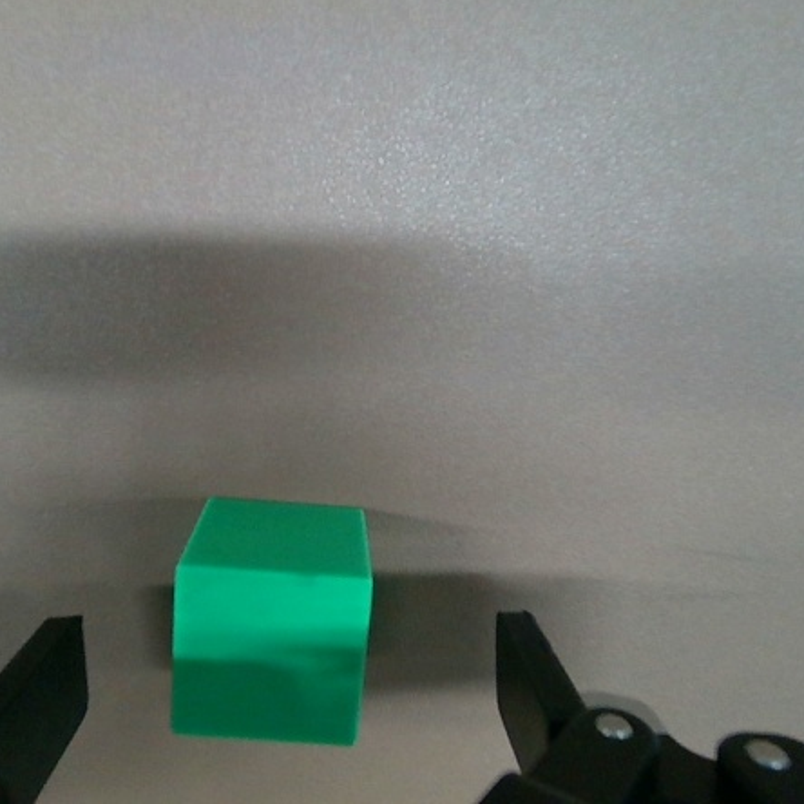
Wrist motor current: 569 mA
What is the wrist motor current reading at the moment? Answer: 569 mA
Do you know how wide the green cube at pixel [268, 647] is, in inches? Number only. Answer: 1.4
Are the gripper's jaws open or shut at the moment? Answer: The gripper's jaws are open, with a wide gap between them.
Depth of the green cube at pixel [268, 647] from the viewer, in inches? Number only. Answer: 4.8
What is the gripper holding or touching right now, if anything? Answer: Nothing, it's empty
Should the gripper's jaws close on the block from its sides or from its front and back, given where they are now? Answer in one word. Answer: Sides
